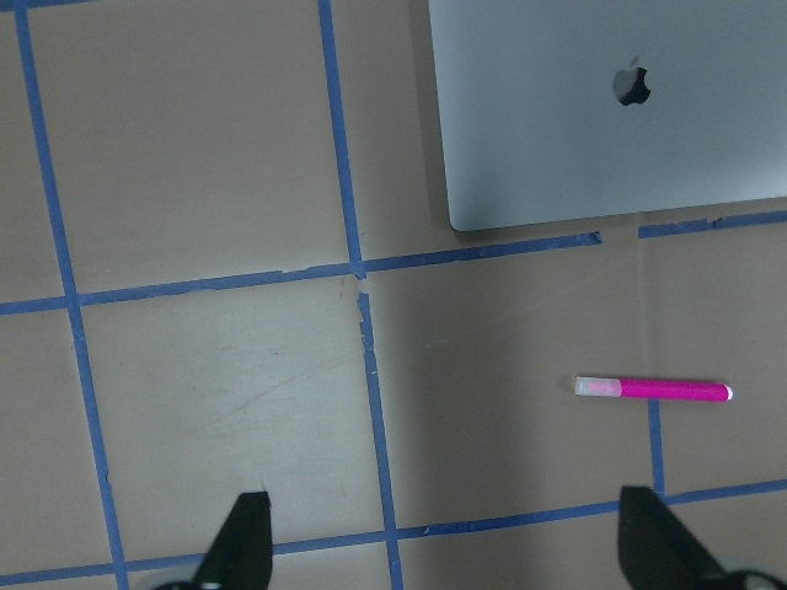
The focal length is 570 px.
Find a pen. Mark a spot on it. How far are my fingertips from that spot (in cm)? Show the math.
Where the fingertips would meet: at (441, 501), depth ≈ 16.0 cm
Pen: at (651, 391), depth ≈ 48.2 cm
Ahead = object depth − fingertip depth = 48.2 − 16.0 = 32.2 cm
Right of the fingertips ≈ 20.3 cm
Down from the fingertips ≈ 2.2 cm
Distance = √(ahead² + right² + down²) = √(32.2² + 20.3² + 2.2²) = 38.1 cm
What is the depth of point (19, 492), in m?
0.491
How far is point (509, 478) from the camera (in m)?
0.500
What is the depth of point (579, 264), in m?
0.480
